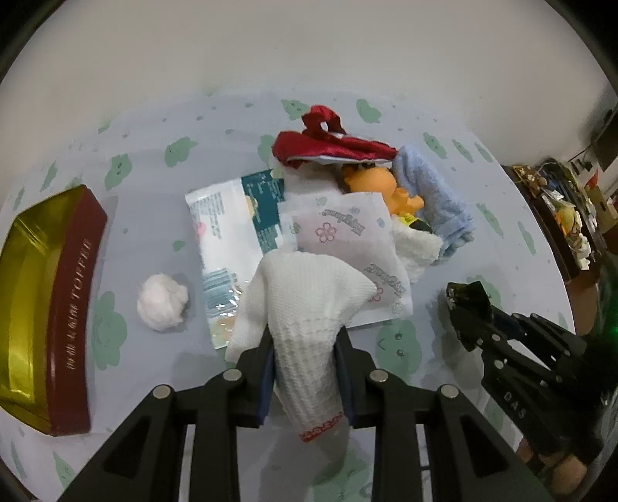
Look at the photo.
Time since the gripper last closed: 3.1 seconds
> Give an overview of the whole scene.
A pile of soft items and packets sits in the middle of a pale, green-patterned surface, with a white cloth held by a black gripper in front. An open box with a gold inside stands on the left, near a small fluffy white ball. Another black gripper reaches in from the right, and a cluttered tray or shelf is visible beyond the surface.
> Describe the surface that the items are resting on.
The items rest on a pale tabletop or cover printed with green cloud-like shapes, some with faces.
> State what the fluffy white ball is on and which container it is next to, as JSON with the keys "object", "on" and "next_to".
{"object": "fluffy white ball", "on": "pale green-patterned surface", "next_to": "open box with a gold inside"}
> Let me know how far beyond the point at x=319, y=292 the wipes pack at pixel x=228, y=228 sits along the viewing direction. Report lengths in cm. Round it.
Estimated 7cm.
> From the camera's viewpoint, is the cotton ball at pixel x=162, y=295 closer in than the point at x=240, y=275?
yep
> Distance of the point at x=392, y=125 from the lens? Report lengths in cm. Round it.
32cm, roughly.
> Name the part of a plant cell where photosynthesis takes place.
The chloroplast
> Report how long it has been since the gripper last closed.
3.1 seconds
> Between the flower-printed tissue packet at pixel x=348, y=236 and the point at pixel x=305, y=294, what's closest to the camera?
The point at pixel x=305, y=294 sits closer.
